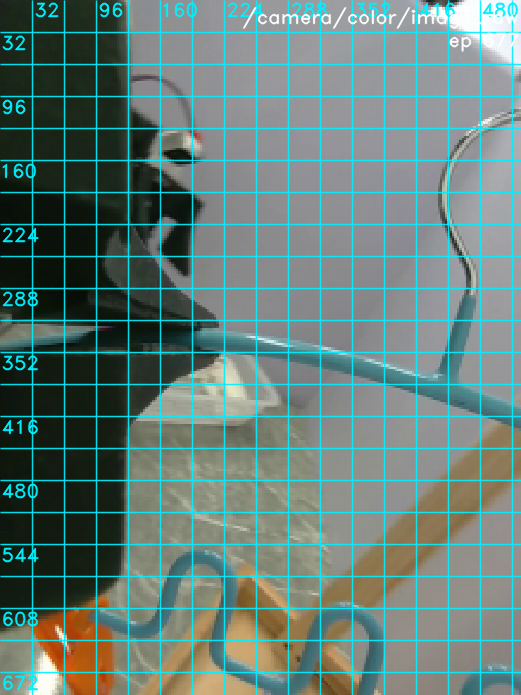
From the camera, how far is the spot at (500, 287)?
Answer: Around 0.693 metres
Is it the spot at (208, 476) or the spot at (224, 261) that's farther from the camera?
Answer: The spot at (224, 261)
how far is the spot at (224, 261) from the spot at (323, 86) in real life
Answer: Around 0.412 metres
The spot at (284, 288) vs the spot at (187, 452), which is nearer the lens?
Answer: The spot at (187, 452)
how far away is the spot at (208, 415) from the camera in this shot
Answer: Around 0.863 metres
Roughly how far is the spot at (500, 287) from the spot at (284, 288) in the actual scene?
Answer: Around 0.483 metres
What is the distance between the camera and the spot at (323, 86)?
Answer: Around 0.843 metres
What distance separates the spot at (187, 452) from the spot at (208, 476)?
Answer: Around 0.063 metres
